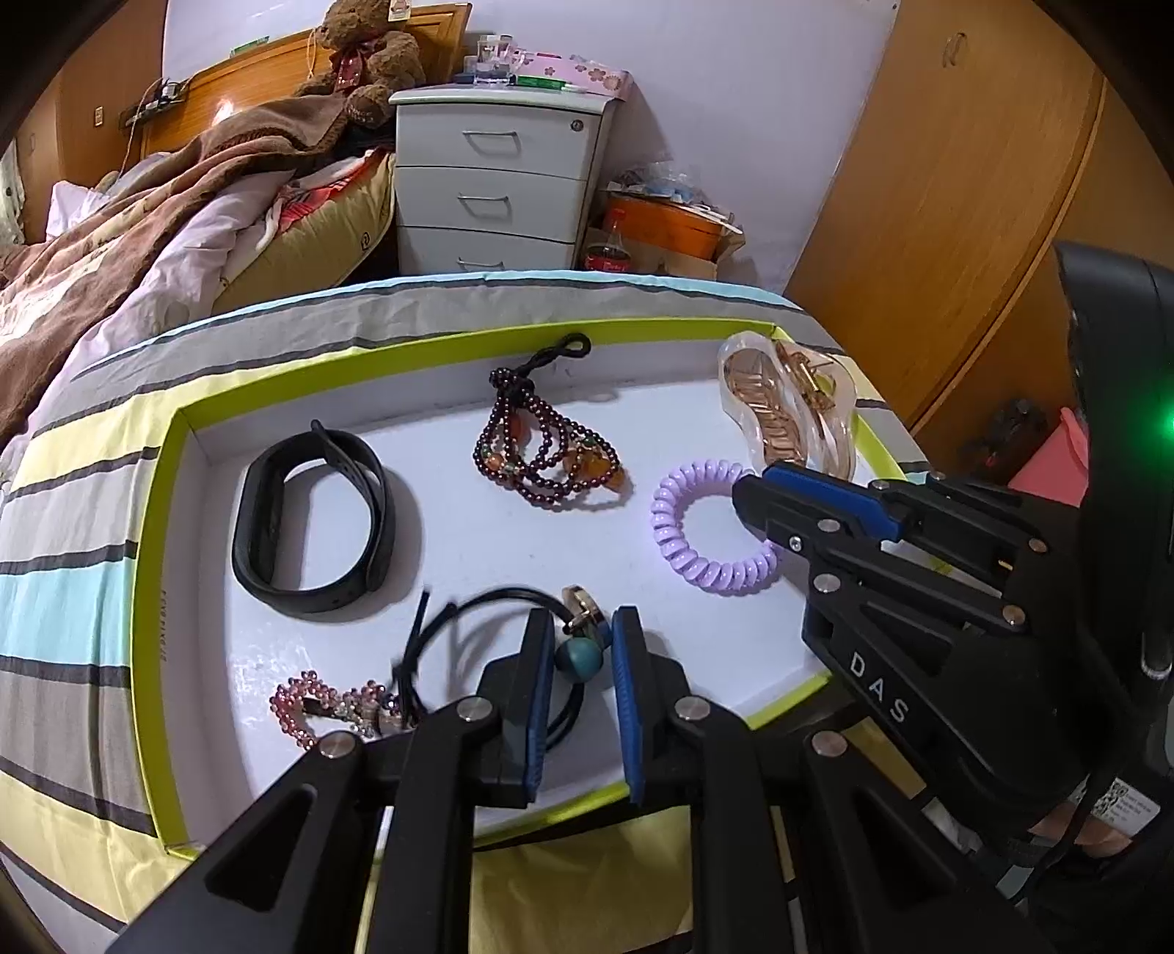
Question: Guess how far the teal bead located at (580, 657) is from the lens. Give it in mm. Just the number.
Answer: 117

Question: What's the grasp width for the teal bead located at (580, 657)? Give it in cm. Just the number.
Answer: 1.2

